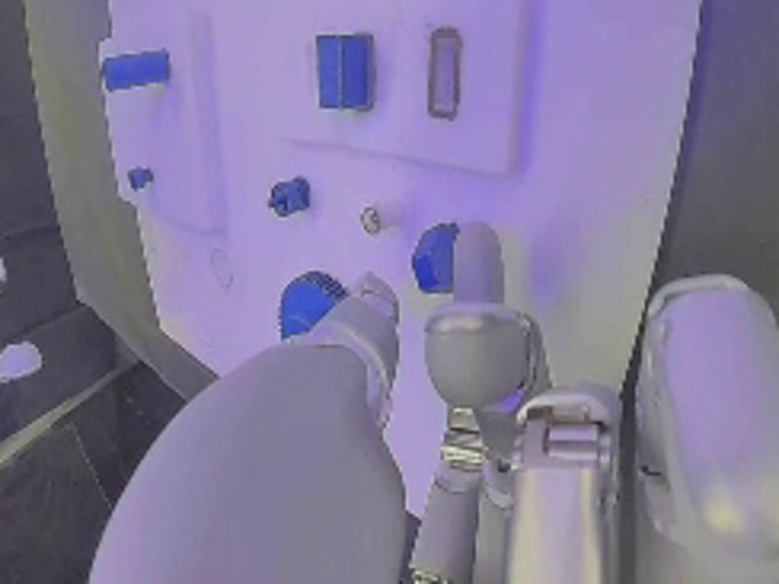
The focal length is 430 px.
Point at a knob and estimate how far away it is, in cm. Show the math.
Location: (301, 304)
Edges: (281, 326), (331, 276)
Apparent span = sqrt((331 - 281)^2 + (326 - 276)^2) = 71 px
True span: about 3.5 cm
Depth = focal length * true span / apparent span = 430 * 3.5 / 71 = 21.2 cm
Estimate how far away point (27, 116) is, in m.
0.763
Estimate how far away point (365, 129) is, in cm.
16.1
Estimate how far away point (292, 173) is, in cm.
20.2
